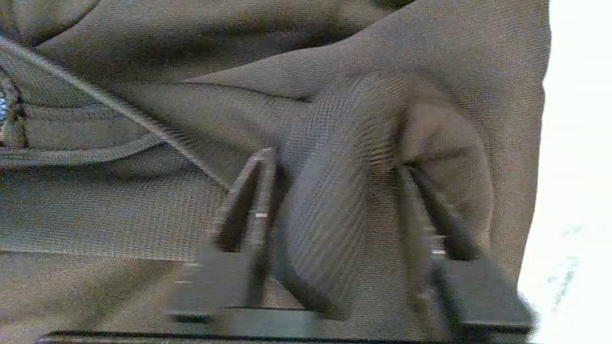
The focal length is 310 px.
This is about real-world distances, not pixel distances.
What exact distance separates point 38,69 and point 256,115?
10.6 cm

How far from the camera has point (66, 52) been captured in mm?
146

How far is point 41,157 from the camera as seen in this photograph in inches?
5.87

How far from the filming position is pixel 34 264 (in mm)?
144

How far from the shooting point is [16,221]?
14.1cm

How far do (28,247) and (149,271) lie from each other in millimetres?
52

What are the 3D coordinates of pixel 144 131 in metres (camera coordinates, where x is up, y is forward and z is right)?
(0.021, 0.150, -0.079)

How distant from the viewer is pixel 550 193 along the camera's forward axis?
6.33 inches

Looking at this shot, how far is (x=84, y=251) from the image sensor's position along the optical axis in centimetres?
13.6

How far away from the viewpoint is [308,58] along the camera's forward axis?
0.438 ft

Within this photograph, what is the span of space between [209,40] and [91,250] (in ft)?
0.36

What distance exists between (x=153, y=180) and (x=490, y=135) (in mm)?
151

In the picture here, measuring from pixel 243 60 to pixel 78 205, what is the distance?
0.10m

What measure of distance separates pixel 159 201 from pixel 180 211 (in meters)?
0.01

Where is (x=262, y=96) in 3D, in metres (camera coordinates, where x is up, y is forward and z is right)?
(0.035, 0.142, -0.021)

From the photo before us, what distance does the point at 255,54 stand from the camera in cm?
15.0

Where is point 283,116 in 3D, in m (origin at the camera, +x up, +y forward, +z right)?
(0.025, 0.137, -0.010)

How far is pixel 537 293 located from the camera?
0.552 feet
